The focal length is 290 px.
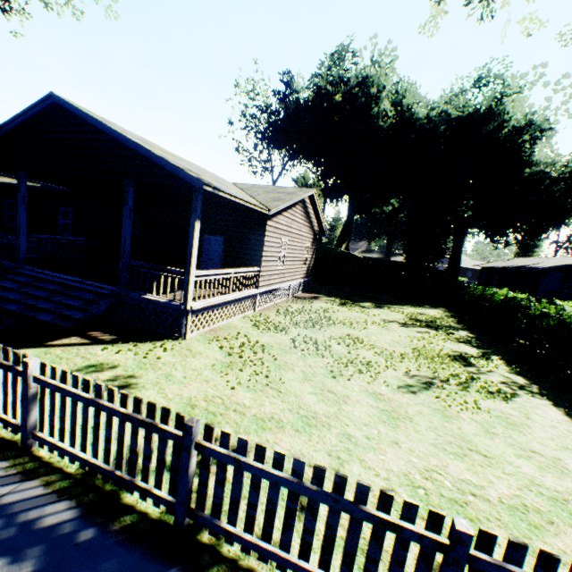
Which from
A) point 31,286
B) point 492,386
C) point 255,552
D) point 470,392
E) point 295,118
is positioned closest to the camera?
point 255,552

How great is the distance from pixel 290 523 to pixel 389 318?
14734 millimetres

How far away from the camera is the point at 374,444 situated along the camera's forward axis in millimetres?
5055

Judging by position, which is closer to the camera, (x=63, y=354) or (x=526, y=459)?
(x=526, y=459)

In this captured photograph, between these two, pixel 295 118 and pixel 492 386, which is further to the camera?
pixel 295 118

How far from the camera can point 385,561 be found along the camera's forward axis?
3.12 m

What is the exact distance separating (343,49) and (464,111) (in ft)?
66.1

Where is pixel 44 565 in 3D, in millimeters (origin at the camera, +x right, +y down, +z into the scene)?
(-2171, 2508, 2568)

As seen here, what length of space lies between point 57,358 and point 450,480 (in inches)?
317

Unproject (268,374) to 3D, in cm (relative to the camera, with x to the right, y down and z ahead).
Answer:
(-44, 221, 719)

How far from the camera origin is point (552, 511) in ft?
13.6

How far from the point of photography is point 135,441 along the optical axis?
3.30 metres

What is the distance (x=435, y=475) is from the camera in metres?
4.53

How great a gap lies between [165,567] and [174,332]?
693 centimetres

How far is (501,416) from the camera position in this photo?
22.1 ft

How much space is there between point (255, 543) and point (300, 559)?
463 mm

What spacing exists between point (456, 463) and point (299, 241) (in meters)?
14.5

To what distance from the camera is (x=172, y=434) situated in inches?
121

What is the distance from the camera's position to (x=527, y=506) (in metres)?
4.18

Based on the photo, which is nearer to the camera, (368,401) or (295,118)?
(368,401)

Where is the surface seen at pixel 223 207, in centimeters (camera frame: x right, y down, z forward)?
(-278, -349, 1278)

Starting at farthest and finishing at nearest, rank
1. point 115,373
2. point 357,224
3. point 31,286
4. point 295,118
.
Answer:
point 357,224 > point 295,118 > point 31,286 > point 115,373

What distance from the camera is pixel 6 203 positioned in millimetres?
18266
